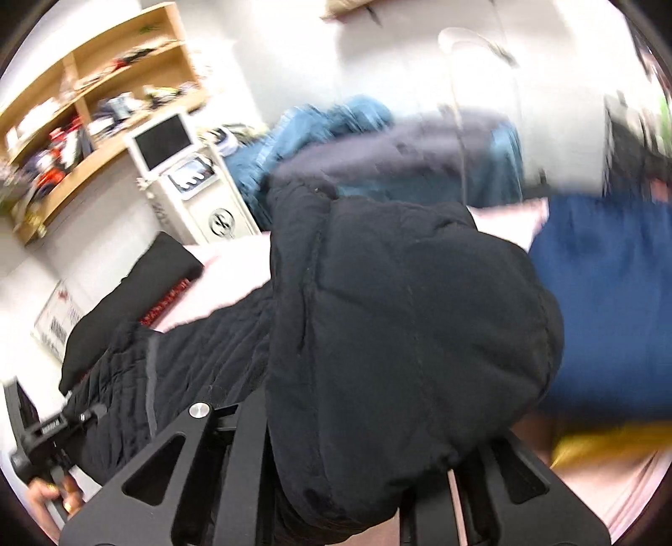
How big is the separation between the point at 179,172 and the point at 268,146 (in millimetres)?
597

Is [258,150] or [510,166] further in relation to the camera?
[258,150]

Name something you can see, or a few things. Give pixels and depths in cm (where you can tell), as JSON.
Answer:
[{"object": "white machine", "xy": [189, 181], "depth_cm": 109.8}, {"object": "folded navy garment", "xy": [609, 315]}]

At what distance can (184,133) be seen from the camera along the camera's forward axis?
1.12 metres

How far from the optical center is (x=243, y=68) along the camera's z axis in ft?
6.40

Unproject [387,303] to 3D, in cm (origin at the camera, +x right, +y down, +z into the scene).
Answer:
(1.5, 0.8, 6.8)

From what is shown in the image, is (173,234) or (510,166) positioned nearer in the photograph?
(510,166)

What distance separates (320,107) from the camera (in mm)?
1767

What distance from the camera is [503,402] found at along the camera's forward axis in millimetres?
43

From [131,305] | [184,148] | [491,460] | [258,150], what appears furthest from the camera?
[258,150]

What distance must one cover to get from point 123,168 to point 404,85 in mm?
1851

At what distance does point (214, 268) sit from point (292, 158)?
1.03 meters

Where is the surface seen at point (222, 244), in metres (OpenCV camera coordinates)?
(-0.361, -0.092, 0.785)

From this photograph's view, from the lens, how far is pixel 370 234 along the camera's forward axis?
8.6cm

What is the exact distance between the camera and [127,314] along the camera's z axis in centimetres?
50.7

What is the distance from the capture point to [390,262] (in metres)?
0.07

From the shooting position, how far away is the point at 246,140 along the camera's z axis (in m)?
2.16

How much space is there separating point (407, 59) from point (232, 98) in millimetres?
1878
